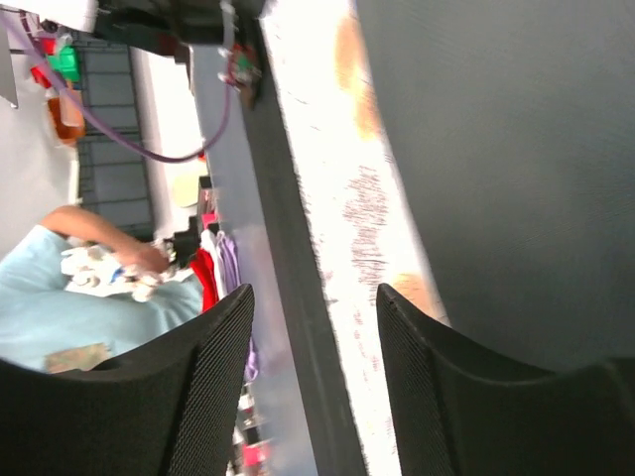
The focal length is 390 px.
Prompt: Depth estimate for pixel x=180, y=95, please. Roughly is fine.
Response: I'd estimate 227 centimetres.

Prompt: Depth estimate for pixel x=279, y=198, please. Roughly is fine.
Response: I'd estimate 38 centimetres.

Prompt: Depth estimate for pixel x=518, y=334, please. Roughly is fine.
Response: I'd estimate 13 centimetres.

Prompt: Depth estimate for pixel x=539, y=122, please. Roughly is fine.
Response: I'd estimate 11 centimetres.

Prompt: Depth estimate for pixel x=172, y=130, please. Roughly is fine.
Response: I'd estimate 222 centimetres.

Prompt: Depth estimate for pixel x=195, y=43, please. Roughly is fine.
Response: I'd estimate 40 centimetres.

